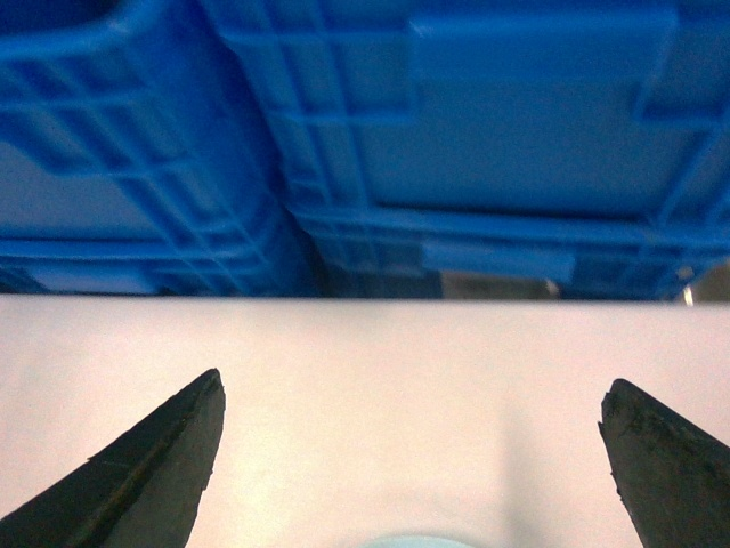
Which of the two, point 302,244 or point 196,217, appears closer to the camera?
point 196,217

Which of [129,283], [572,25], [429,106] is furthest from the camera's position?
[129,283]

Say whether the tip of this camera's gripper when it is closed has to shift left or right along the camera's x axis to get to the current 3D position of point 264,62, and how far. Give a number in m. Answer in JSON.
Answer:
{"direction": "left", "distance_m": 0.062}

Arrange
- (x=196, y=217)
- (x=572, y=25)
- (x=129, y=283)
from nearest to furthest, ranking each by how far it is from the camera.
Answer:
(x=572, y=25)
(x=196, y=217)
(x=129, y=283)

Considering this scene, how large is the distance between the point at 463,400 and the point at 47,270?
0.337 m

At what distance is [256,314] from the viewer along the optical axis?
357 mm

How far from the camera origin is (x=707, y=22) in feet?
0.591

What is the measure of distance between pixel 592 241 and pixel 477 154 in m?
0.104

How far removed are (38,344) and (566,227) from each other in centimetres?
41.8

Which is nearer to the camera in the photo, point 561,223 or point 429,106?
point 429,106

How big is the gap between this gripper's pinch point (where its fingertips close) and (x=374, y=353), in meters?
0.226

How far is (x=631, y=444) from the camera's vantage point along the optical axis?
0.088m

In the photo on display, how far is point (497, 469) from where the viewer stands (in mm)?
272

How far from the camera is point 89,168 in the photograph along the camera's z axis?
0.252 metres

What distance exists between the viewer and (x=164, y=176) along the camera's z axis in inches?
10.25

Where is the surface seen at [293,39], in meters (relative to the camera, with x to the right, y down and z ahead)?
(-0.036, -0.114, 0.211)

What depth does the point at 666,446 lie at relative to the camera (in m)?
0.079

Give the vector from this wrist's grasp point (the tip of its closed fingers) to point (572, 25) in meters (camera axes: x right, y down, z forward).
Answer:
(0.073, -0.128, 0.083)

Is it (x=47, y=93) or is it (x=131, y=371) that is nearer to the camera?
(x=47, y=93)

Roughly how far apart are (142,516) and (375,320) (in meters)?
0.272

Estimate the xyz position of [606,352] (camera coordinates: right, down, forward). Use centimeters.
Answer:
(15.6, 4.5, 30.1)

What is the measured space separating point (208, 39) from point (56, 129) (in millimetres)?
90

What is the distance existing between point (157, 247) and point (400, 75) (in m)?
0.208

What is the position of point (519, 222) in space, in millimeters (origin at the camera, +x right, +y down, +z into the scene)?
(99, -41, 303)

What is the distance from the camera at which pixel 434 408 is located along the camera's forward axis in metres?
0.299

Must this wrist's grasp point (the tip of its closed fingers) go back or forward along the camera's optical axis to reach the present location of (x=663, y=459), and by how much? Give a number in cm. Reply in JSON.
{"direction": "back", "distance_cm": 2.1}

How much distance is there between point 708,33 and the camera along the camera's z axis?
183mm
